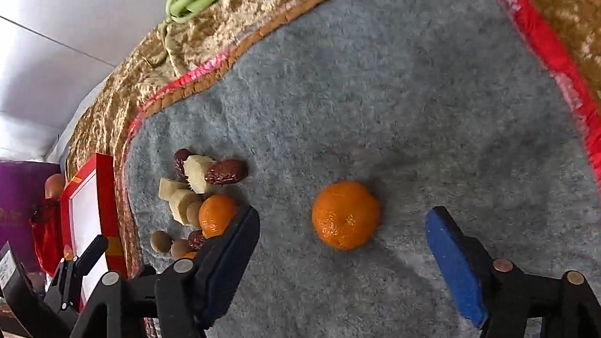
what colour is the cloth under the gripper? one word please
grey
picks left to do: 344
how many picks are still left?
344 picks
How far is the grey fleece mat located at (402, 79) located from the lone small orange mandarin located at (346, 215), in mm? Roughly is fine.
Close to 78 millimeters.
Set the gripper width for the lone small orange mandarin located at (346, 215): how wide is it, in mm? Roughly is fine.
37 millimeters, roughly.
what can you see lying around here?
oranges, dates, banana-like slices, small round brown things, a red-edged box
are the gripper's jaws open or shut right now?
the jaws are wide open.
